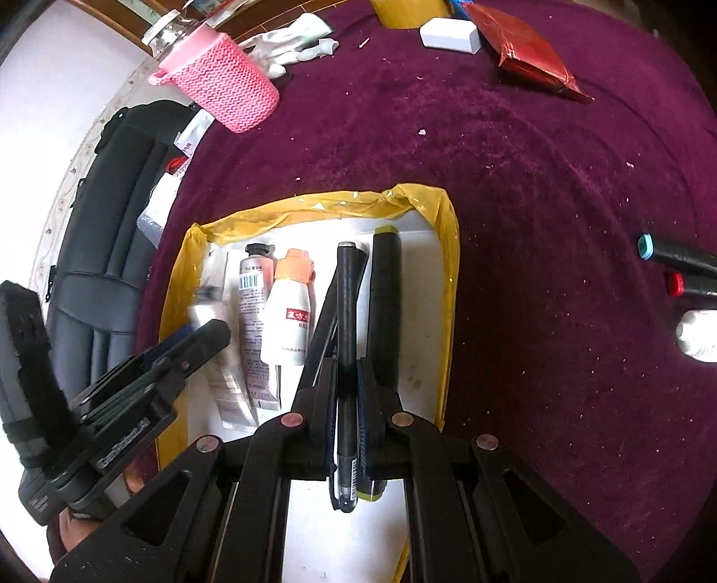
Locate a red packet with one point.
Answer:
(534, 53)

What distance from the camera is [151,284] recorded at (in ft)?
0.945

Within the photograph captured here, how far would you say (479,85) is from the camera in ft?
0.528

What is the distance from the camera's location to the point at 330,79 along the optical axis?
23.9cm

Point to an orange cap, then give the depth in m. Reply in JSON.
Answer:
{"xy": [295, 267], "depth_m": 0.164}

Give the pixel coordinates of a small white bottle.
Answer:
(698,334)

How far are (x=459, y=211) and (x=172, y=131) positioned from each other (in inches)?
52.45

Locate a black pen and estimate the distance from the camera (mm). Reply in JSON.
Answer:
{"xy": [347, 314], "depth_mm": 128}

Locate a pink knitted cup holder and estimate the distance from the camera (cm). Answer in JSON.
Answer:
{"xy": [224, 85], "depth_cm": 20.5}

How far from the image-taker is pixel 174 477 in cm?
5.1

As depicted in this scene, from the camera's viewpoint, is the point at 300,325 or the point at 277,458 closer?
the point at 277,458

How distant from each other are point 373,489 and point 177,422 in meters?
0.161

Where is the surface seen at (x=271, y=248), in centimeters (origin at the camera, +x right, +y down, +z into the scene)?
(-5.0, -3.1, 18.0)

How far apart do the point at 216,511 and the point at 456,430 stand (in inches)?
4.66

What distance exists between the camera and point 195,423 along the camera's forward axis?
0.610 feet

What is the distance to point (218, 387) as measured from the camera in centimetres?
17.8

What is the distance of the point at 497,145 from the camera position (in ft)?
0.479

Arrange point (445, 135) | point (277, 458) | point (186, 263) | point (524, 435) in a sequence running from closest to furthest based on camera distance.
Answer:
point (277, 458) < point (524, 435) < point (445, 135) < point (186, 263)

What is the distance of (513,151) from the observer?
140 millimetres

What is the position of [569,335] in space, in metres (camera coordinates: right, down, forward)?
(0.116, 0.021, 0.108)

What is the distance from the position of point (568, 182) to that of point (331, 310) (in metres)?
0.169

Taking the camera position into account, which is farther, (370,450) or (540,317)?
(540,317)

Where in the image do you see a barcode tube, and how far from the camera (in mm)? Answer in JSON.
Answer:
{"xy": [253, 304], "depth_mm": 176}
